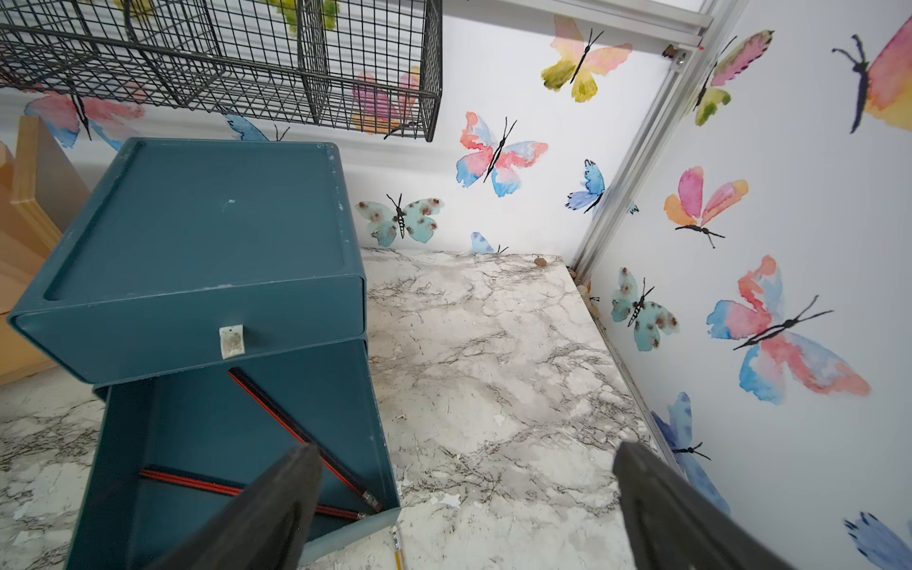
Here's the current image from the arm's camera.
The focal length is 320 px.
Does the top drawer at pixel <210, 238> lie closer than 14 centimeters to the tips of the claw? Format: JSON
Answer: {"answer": false}
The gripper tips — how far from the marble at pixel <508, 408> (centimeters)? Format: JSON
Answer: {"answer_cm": 35.7}
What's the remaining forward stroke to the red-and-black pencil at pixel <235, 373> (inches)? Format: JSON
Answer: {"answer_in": 6.8}
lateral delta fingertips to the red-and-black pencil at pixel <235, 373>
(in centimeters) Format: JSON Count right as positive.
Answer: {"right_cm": -21.6}
